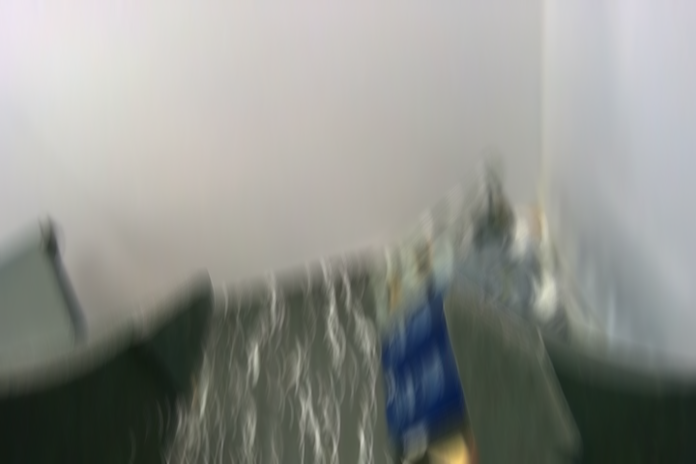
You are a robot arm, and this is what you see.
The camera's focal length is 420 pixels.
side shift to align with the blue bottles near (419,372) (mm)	right: 122
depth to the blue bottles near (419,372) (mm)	542
